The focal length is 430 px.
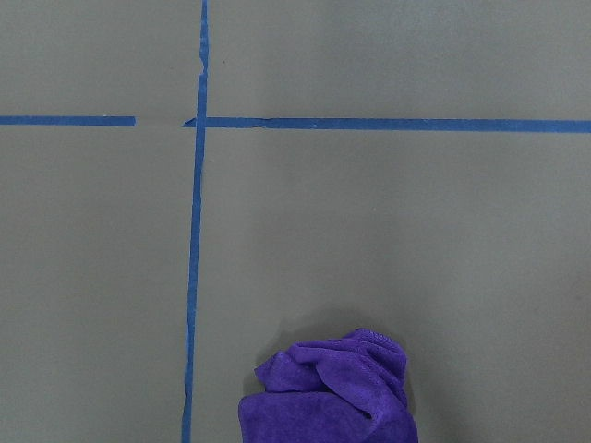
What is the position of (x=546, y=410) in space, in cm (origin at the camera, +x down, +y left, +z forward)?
(15.8, -20.8, 35.3)

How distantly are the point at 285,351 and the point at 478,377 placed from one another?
0.171 meters

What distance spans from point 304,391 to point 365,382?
0.203ft

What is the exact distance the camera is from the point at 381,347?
0.365 m

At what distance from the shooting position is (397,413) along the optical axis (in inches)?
13.05

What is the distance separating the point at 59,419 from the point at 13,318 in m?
0.121

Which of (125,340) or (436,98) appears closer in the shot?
(436,98)

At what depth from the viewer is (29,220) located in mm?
461

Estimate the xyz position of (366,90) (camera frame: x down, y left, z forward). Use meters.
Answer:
(-0.114, -0.061, 0.378)

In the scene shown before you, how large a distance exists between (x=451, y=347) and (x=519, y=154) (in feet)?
0.566

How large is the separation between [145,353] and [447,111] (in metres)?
0.371

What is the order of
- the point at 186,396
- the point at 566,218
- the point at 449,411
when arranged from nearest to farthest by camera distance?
the point at 566,218, the point at 449,411, the point at 186,396

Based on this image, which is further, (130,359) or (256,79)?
(130,359)

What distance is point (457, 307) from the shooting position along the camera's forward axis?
0.367 m

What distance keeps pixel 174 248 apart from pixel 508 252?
1.001 feet

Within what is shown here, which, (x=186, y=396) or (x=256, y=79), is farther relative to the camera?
(x=186, y=396)

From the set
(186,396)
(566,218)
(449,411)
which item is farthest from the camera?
(186,396)

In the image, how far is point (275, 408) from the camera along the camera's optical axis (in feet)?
1.243

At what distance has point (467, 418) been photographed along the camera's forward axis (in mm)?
368

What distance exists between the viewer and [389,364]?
36.3cm

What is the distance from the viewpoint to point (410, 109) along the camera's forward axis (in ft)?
1.213

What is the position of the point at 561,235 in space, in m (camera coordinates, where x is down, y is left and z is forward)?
(0.013, -0.216, 0.347)

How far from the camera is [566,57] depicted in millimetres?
341
